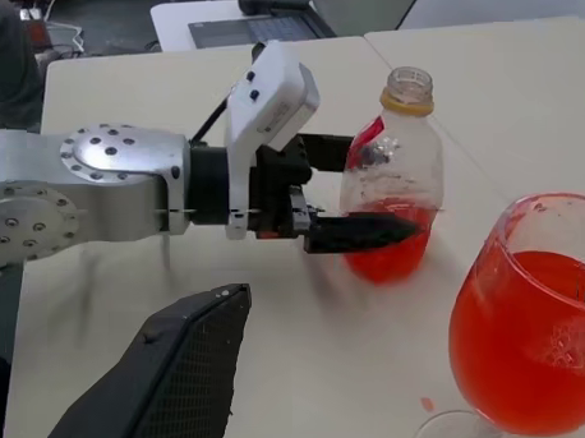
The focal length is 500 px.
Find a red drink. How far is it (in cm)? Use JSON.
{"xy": [390, 263], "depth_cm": 35.1}
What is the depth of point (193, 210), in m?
0.301
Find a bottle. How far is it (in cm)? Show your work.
Location: (392, 174)
Endpoints: (342, 176), (442, 176)
Span in pixels = 442 - 342 = 100 px
Physical span: about 6.4 cm
Distance = focal length * physical span / span in pixels = 500 * 6.4 / 100 = 32.0 cm
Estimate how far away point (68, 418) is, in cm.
6.1
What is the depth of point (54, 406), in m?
0.283
